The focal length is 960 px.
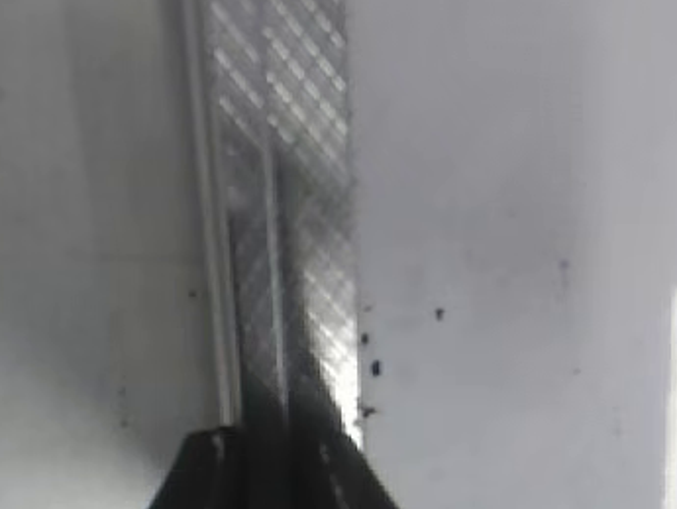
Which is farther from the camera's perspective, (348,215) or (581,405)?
(581,405)

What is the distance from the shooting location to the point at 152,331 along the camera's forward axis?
0.120m

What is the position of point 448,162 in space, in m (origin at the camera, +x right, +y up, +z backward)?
(0.014, 0.012, -0.124)

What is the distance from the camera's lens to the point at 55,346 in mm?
117

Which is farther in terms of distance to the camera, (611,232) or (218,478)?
(611,232)

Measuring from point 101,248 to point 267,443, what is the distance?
3.1 cm

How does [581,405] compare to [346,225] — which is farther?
[581,405]

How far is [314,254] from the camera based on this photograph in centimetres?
11.5

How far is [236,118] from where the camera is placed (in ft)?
0.353

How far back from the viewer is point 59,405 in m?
0.119

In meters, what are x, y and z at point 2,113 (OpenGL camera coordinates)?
(-0.038, 0.016, -0.108)

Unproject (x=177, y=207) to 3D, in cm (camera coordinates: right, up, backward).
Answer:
(-2.0, 0.6, -11.7)

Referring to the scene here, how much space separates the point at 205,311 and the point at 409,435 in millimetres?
33

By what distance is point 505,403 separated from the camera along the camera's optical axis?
0.448 ft

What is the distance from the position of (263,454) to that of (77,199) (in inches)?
1.51

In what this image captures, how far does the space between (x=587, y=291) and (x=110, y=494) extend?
0.070 meters

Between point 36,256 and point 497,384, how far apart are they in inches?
2.53

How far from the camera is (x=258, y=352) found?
0.114 meters

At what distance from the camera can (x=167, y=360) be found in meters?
0.122

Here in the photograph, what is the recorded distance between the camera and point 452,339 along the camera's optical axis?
0.131 meters
